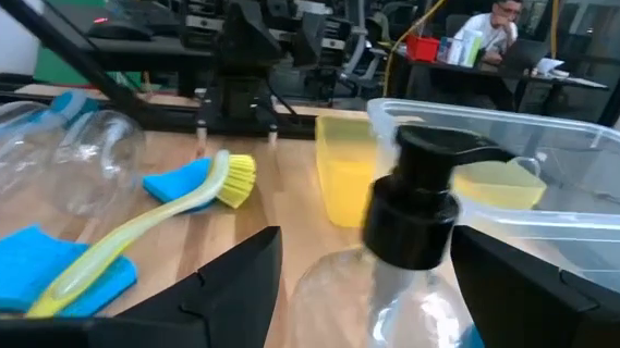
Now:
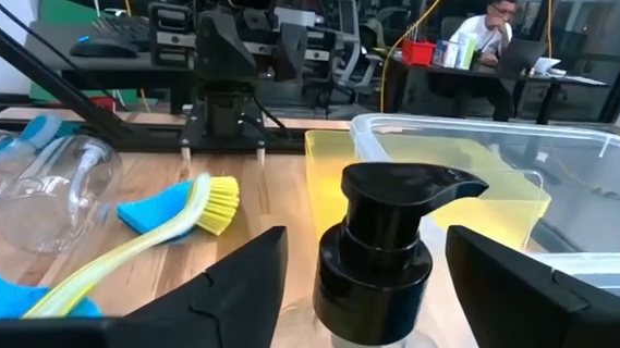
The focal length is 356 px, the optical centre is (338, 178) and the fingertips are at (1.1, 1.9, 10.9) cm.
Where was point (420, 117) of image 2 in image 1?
[431, 104]
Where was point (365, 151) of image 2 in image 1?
[380, 131]
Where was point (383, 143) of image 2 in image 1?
[396, 125]
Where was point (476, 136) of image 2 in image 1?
[482, 126]
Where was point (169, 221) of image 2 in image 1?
[190, 193]
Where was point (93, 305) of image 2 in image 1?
[128, 261]
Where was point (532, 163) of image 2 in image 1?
[531, 155]
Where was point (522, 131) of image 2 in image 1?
[525, 120]
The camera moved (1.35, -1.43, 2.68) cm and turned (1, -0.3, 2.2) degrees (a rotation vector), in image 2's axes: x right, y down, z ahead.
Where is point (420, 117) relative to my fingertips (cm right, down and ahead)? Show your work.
Same point in image 1: (431, 104)
Lens distortion: small, but there's too little parallax to triangulate reliably
Depth by eye ≈ 28.6 cm
Right of the camera = (x − centre x) × depth ÷ focal length = (420 − 338) × 28.6 ÷ 356 = 6.6 cm
Down from the camera = (y − centre y) × depth ÷ focal length = (117 − 178) × 28.6 ÷ 356 = -4.9 cm
Offset = (right, down, depth) − fingertips = (6.6, -4.9, 28.6) − (1.1, 1.9, 10.9) = (5.5, -6.8, 17.7) cm
Is that point where the fingertips would close? no
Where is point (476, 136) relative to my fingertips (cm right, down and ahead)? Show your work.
Same point in image 1: (482, 126)
Lens distortion: small
Corrected for the turn = (482, 126) rotated by (-1, 0.3, -2.2) degrees = (482, 127)
Disparity in y = 127 − 136 = -9 px, too small to triangulate
Depth by eye ≈ 29.3 cm
Right of the camera = (x − centre x) × depth ÷ focal length = (476 − 338) × 29.3 ÷ 356 = 11.4 cm
Down from the camera = (y − centre y) × depth ÷ focal length = (136 − 178) × 29.3 ÷ 356 = -3.5 cm
Offset = (right, down, depth) − fingertips = (11.4, -3.5, 29.3) − (1.1, 1.9, 10.9) = (10.3, -5.4, 18.4) cm
Is that point where the fingertips would close? no
